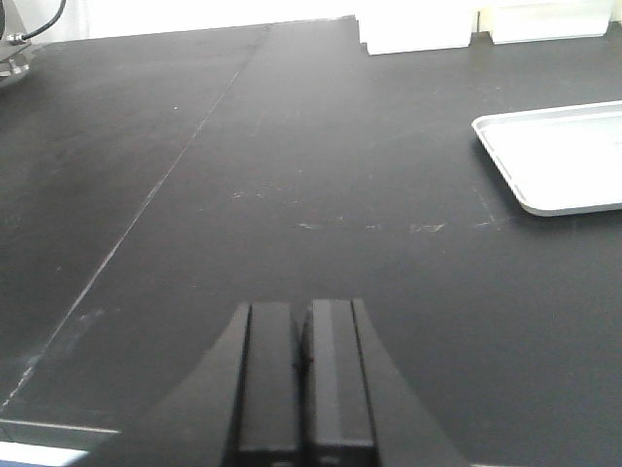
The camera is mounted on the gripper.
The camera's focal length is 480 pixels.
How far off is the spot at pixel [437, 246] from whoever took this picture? 31.8cm.
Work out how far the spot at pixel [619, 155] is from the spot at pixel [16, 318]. 44.8cm.
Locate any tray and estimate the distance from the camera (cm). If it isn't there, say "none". [554, 161], 37.1cm
